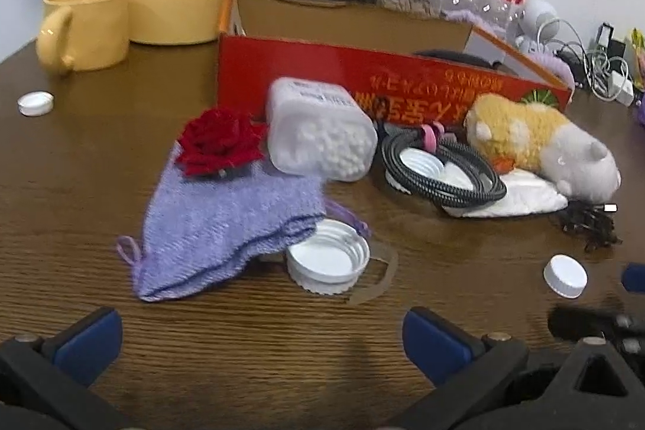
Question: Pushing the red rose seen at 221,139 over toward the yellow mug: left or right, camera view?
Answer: left

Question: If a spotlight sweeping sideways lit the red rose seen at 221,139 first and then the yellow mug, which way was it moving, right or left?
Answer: left

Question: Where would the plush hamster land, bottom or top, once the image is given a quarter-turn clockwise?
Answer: bottom

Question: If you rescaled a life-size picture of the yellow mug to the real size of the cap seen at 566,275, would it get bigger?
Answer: no

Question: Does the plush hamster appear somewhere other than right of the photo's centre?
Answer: no

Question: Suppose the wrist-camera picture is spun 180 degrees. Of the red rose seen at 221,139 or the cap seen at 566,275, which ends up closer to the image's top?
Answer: the cap

